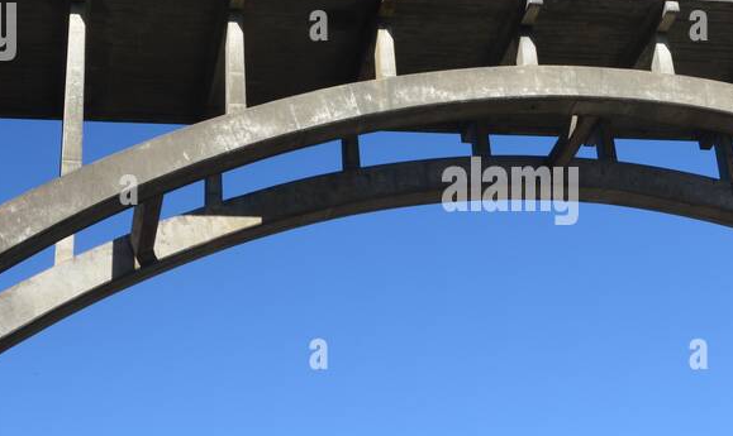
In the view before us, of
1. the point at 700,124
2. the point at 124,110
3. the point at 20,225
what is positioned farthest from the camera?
the point at 124,110

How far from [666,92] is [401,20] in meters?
4.34

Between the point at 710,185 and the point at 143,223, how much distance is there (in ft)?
27.5

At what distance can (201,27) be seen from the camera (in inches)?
838

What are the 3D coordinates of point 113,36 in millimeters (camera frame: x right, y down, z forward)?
(-3655, -2647, 21502)

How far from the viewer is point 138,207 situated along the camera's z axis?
59.9 ft

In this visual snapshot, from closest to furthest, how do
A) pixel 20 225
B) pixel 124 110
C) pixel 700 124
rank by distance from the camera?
pixel 20 225
pixel 700 124
pixel 124 110

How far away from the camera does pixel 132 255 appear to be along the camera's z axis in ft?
60.8

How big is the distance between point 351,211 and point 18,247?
16.8 ft

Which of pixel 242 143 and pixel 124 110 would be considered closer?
pixel 242 143

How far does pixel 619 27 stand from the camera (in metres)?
21.9

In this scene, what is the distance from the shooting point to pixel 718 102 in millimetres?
19530

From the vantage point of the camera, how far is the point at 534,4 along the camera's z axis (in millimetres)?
21042

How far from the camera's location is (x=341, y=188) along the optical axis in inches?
793

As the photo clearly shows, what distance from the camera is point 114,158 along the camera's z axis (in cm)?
1730

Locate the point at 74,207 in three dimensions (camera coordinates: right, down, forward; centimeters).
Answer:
(-335, -11, 1705)

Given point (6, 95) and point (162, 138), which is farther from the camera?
point (6, 95)

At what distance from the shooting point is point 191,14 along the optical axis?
68.9ft

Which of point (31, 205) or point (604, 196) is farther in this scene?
point (604, 196)

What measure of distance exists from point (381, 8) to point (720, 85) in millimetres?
4932

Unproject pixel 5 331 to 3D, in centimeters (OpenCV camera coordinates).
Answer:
(-430, 137, 1776)

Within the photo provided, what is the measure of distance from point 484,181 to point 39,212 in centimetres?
652

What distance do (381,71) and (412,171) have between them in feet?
4.79
